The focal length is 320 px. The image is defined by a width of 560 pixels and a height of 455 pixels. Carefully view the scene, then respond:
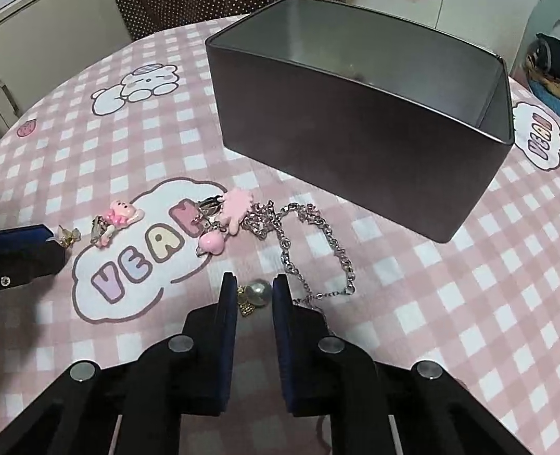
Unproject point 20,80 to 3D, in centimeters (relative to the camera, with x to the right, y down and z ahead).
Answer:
(-58.5, -32.5, 49.2)

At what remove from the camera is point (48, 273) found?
133 mm

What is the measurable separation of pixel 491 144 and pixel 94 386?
0.463 ft

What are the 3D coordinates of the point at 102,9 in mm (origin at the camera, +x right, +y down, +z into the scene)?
(-462, -575, 609)

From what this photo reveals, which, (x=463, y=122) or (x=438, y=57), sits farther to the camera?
(x=438, y=57)

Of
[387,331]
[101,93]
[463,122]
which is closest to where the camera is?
[463,122]

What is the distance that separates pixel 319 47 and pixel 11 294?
0.820 feet

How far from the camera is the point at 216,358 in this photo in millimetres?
78

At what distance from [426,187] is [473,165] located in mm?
25

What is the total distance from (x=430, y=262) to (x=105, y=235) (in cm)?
16.2

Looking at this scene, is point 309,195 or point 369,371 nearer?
point 369,371

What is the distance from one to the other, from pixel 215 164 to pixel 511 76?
4.584ft

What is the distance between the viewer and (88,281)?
5.40 inches

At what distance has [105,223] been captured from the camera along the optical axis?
153 millimetres

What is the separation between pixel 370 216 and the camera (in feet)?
0.518

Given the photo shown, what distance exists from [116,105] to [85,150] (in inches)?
2.01

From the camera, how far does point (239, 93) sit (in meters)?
0.143

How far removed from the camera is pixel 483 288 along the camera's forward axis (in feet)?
0.438

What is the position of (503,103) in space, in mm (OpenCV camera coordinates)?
(106, -54, 116)

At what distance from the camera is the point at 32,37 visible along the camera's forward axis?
0.466 meters

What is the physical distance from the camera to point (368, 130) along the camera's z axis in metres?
0.122

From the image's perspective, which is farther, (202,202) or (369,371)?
(202,202)

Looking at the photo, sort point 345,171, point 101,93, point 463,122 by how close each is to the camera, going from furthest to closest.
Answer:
1. point 101,93
2. point 345,171
3. point 463,122
